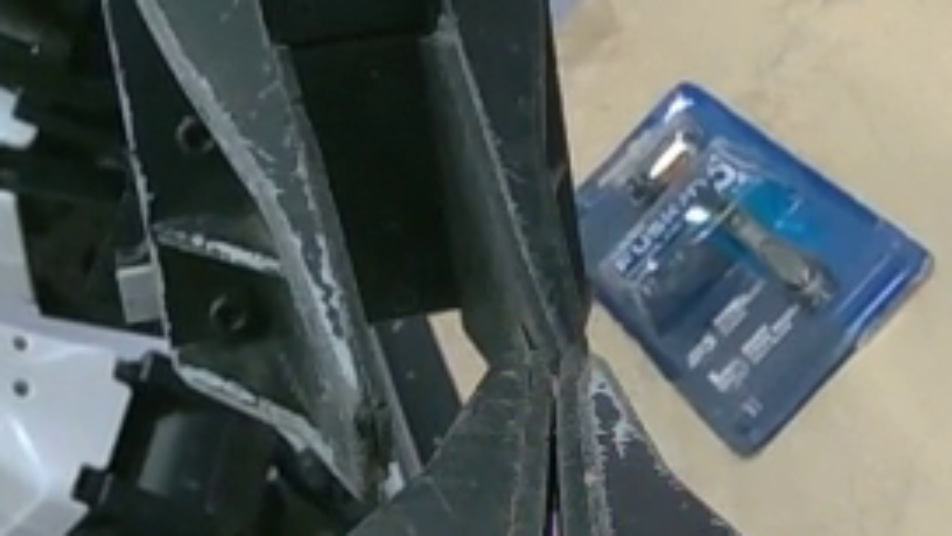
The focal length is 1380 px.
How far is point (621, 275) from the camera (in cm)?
60.6
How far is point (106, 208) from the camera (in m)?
0.34
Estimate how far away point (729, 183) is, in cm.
59.4
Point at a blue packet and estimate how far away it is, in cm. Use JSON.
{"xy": [754, 268], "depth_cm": 55.6}
